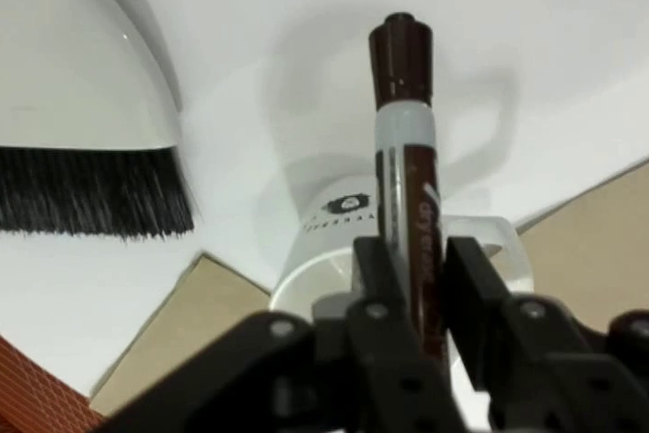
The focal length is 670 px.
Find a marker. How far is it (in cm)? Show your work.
Pixel: (402, 36)
Opposite edges: (377, 190), (437, 187)
Apparent size = sqrt((437 - 377)^2 + (190 - 187)^2) = 60 px
Physical size: about 1.5 cm
Distance from the camera = focal length * physical size / apparent size = 670 * 1.5 / 60 = 16.8 cm
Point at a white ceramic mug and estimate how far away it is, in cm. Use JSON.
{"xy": [342, 210], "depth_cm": 32.5}
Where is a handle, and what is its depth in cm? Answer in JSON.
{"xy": [491, 231], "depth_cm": 33.5}
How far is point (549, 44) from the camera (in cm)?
32.2
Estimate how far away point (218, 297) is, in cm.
42.5
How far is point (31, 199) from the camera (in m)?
0.380
